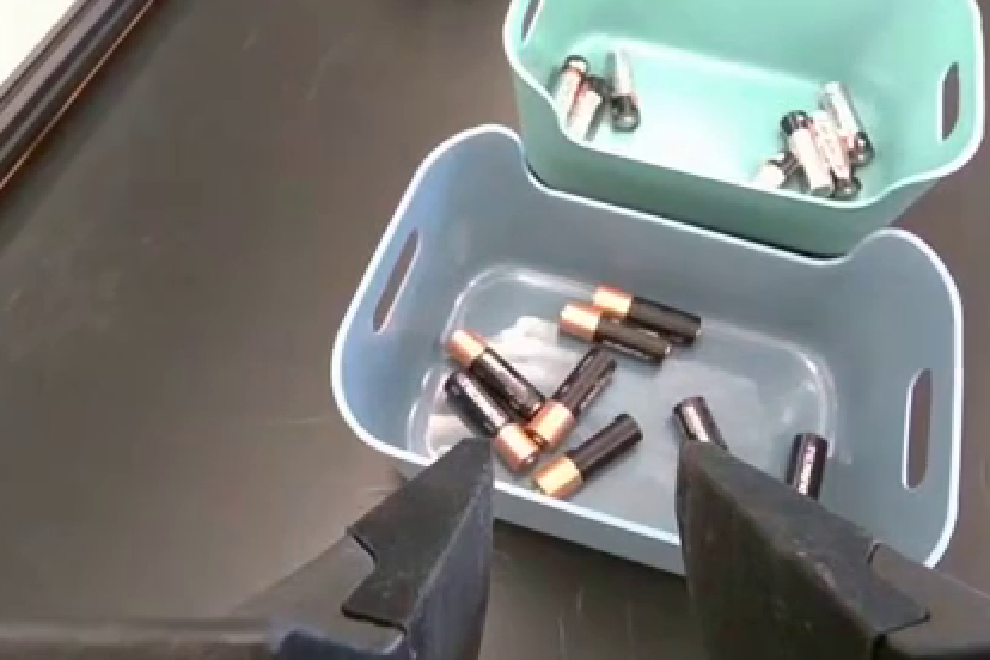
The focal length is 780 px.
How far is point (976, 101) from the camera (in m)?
0.322
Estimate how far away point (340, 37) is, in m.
0.435
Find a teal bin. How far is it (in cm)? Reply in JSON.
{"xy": [756, 8], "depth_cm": 40.5}
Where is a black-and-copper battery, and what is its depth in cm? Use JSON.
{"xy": [587, 383], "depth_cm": 32.2}
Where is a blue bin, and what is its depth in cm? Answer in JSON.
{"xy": [830, 331], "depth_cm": 32.8}
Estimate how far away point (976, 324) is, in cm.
36.0
